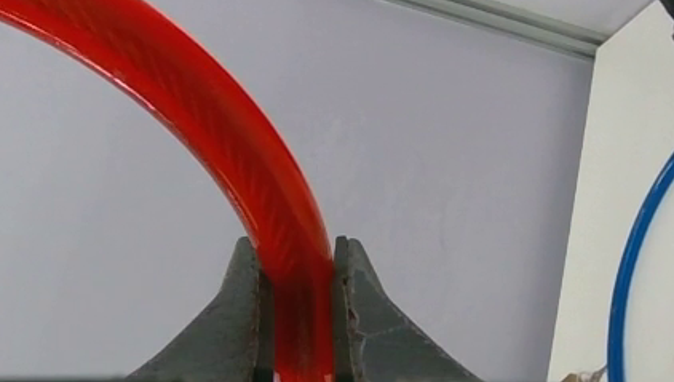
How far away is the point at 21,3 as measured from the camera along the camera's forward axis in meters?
0.093

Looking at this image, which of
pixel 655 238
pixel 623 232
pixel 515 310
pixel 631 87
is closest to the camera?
pixel 655 238

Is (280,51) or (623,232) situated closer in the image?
(623,232)

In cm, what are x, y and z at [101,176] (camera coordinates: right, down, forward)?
(-28.0, -1.7, 81.0)

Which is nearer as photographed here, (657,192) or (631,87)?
(657,192)

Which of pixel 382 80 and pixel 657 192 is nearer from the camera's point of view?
pixel 657 192

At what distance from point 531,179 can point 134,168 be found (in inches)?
19.55

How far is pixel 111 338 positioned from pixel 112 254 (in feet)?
0.308

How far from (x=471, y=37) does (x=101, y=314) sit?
585 mm

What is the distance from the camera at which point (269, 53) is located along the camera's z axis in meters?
0.878

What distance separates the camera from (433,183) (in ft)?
2.866

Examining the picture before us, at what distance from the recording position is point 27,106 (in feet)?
2.675

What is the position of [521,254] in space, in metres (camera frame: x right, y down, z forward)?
(0.229, 0.079, 0.869)

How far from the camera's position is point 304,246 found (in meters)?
0.116

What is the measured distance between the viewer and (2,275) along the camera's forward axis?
0.769m

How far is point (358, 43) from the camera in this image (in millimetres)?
900

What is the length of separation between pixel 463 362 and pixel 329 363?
78.1 cm

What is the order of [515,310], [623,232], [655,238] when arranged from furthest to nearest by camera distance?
[515,310] → [623,232] → [655,238]

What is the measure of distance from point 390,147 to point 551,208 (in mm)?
221

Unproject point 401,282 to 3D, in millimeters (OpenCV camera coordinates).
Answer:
(77, 109, 838)

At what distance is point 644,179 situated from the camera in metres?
0.706

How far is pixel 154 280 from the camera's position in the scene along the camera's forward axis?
79.3cm

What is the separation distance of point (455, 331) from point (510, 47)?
1.267ft
